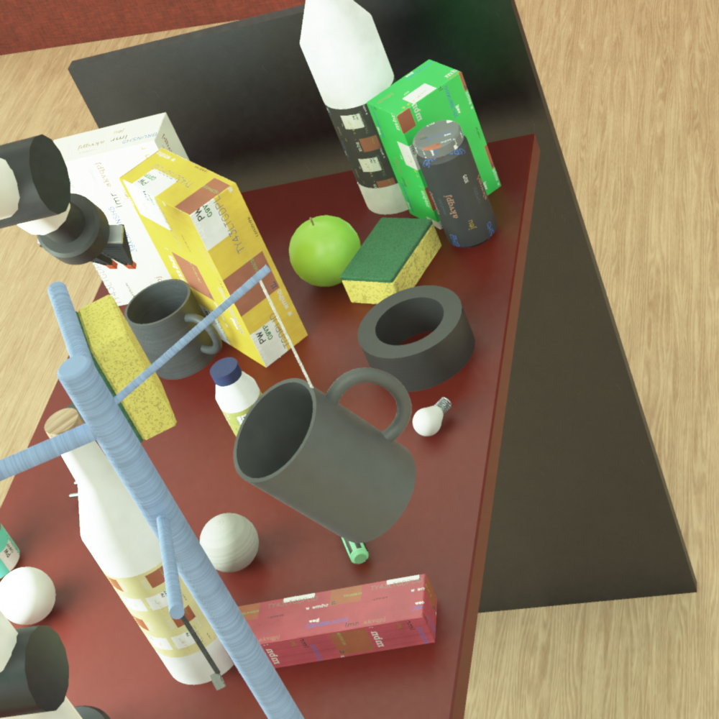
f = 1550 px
What's the biggest dimension of the jar located at <454, 184>? Give it in metres. Just the number.
=> 0.15
Determine whether the ball located at <26, 595> or the sponge located at <124, 367> is closer to the camera.
=> sponge
Please give distance of the sponge located at <124, 367> from the ball located at <26, 595>. Give it in metres. Just the number.
=> 0.55
Measure the width of the jar located at <454, 184> from the image. Give it in metres. Just the number.
=> 0.06
